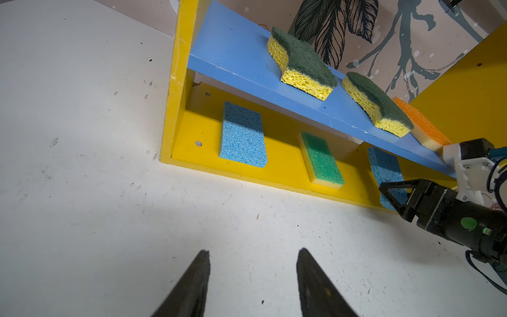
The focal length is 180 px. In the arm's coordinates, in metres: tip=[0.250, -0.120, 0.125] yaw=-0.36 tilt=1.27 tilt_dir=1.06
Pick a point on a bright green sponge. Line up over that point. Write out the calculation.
Bright green sponge: at (321, 159)
Going straight down, the gripper lands at: (198, 295)
Gap right in the image: about 0.189 m
Gap up in the image: about 0.205 m
Image right, in the arm's axes = (cos(yaw), sin(yaw)) = (cos(-0.36), sin(-0.36)) = (0.936, -0.352)
Image up, in the arm's axes = (-sin(yaw), cos(yaw)) = (0.352, 0.936)
Move = gap right * image right + gap up * image up = 0.189 * (0.936, -0.352) + 0.205 * (0.352, 0.936) = (0.249, 0.125) m
Target = tip + move = (0.250, -0.120) + (0.249, 0.125) = (0.499, 0.005) m
Distance to move = sqrt(0.249^2 + 0.125^2) = 0.279 m
Lined up already (within 0.02 m)? 0.279 >= 0.02, so no
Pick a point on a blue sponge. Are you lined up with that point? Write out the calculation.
Blue sponge: at (384, 167)
Going straight down, the gripper lands at: (198, 295)
Gap right in the image: about 0.326 m
Gap up in the image: about 0.206 m
Image right, in the arm's axes = (cos(yaw), sin(yaw)) = (cos(-0.36), sin(-0.36)) = (0.936, -0.352)
Image up, in the arm's axes = (-sin(yaw), cos(yaw)) = (0.352, 0.936)
Move = gap right * image right + gap up * image up = 0.326 * (0.936, -0.352) + 0.206 * (0.352, 0.936) = (0.378, 0.078) m
Target = tip + move = (0.250, -0.120) + (0.378, 0.078) = (0.628, -0.042) m
Distance to move = sqrt(0.378^2 + 0.078^2) = 0.386 m
Lined up (within 0.02 m)? 0.386 >= 0.02, so no
